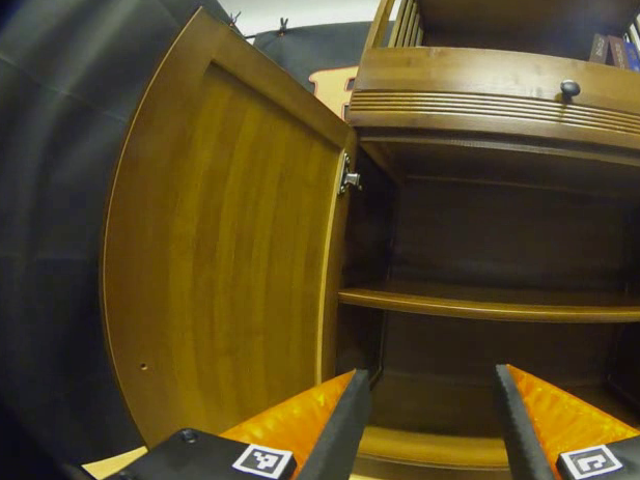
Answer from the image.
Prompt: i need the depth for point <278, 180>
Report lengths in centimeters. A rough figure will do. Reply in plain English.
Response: In camera coordinates, point <278, 180> has a depth of 28 centimeters.

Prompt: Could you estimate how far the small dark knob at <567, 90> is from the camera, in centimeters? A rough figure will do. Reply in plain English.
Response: In this image, the depth of the small dark knob at <567, 90> is roughly 27 centimeters.

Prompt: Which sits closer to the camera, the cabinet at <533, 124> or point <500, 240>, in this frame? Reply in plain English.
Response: Between the cabinet at <533, 124> and point <500, 240>, the one more in the foreground is the cabinet at <533, 124>.

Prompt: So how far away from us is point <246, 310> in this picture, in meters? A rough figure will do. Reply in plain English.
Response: Along the camera's viewing axis, point <246, 310> is 0.26 meters out.

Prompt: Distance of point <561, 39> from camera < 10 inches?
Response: No

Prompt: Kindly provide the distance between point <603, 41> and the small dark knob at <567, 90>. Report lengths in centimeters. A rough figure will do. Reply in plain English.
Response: Going straight from point <603, 41> to the small dark knob at <567, 90> covers 42 centimeters.

